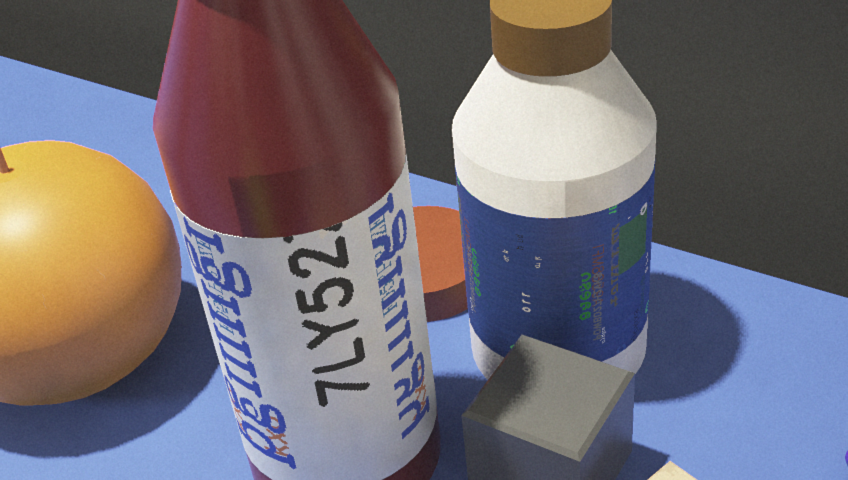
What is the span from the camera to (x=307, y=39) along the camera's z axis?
22.4 centimetres

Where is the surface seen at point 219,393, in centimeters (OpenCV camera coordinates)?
(-6.3, 4.7, 34.3)

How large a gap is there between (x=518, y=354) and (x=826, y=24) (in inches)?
9.54

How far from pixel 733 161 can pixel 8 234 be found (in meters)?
0.339

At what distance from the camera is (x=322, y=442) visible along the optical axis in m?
0.278

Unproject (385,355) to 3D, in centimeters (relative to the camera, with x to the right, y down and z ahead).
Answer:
(-0.9, 2.8, 26.9)

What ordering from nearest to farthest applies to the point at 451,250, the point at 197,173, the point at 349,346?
the point at 197,173, the point at 349,346, the point at 451,250

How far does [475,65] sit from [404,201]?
0.325 meters

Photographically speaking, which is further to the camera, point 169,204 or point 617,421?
point 169,204

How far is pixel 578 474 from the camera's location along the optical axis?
273 mm

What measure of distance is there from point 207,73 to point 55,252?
10.2cm

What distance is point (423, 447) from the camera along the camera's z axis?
0.300 meters

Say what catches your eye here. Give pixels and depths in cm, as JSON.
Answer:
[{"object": "bottle", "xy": [556, 188], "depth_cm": 27.8}]

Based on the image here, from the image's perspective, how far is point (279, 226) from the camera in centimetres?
23.6

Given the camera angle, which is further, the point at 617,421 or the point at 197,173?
the point at 617,421

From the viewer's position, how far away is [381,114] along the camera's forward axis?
9.35 inches

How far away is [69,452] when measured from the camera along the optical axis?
1.082 ft

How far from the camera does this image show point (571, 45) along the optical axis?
0.875ft
